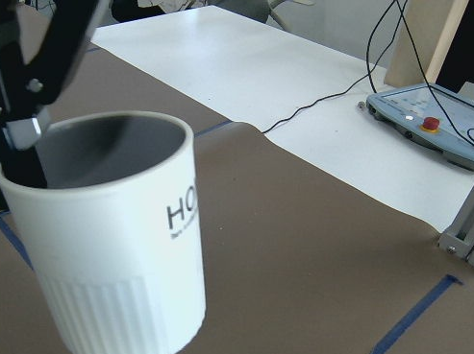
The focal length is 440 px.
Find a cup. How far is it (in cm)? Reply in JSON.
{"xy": [110, 234], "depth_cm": 17.8}
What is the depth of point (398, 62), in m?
1.075
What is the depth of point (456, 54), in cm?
126.8
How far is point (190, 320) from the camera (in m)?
0.223
